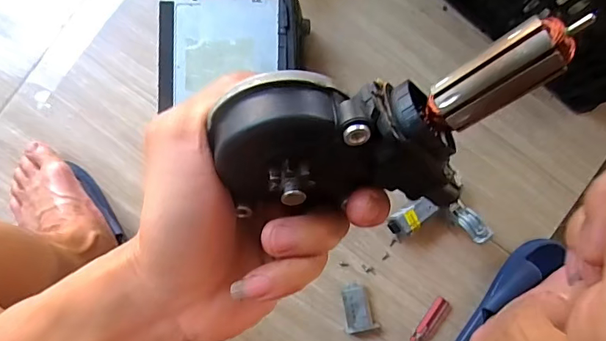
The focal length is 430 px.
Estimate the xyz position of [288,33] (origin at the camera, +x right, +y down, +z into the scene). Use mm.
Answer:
(-16, -171, 565)

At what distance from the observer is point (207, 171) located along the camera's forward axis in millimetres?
175

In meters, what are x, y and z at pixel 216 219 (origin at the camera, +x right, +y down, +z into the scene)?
(-0.035, 0.020, 0.177)

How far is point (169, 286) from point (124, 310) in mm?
23

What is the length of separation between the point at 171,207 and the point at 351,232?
0.513 meters

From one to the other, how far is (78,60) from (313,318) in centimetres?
53.6

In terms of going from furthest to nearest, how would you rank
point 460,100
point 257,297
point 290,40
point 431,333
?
point 431,333
point 290,40
point 257,297
point 460,100

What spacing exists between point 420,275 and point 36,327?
1.892 ft

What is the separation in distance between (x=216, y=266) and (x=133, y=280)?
0.033 metres

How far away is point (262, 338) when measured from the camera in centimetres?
66.6

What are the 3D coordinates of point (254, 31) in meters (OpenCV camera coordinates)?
(-0.061, -0.175, 0.575)

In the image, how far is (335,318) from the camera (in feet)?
2.156

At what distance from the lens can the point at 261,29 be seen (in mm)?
573

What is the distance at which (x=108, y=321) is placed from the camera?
181mm

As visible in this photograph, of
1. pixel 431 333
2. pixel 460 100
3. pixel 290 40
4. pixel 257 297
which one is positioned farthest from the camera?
pixel 431 333

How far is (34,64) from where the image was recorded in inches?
27.05

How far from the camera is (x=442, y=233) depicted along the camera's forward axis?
653mm

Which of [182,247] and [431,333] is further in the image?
[431,333]

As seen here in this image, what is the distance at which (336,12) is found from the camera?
693 millimetres

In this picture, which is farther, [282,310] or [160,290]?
[282,310]

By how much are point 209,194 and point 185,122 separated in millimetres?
30

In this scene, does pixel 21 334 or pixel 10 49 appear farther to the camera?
pixel 10 49

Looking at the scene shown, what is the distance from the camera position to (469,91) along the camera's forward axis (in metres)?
0.156
